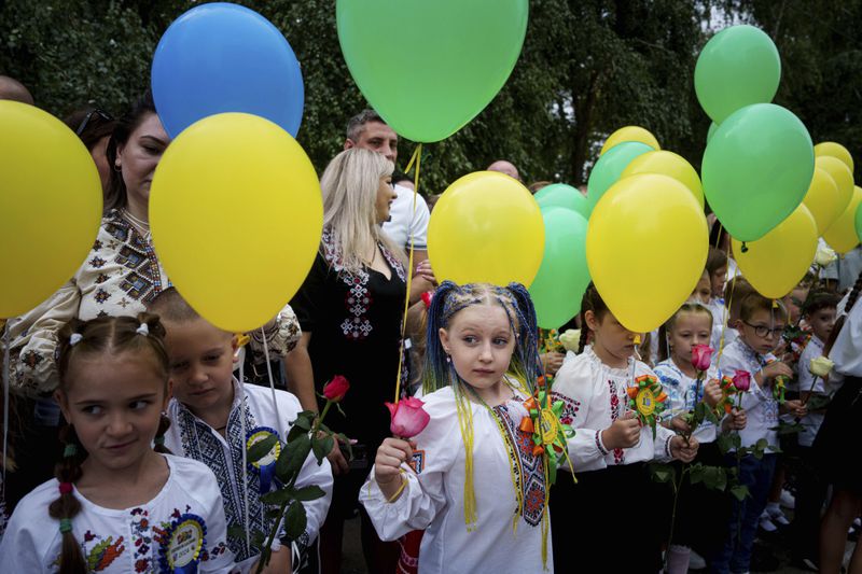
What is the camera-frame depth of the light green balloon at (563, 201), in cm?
410.9
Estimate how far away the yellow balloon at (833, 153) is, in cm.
589.8
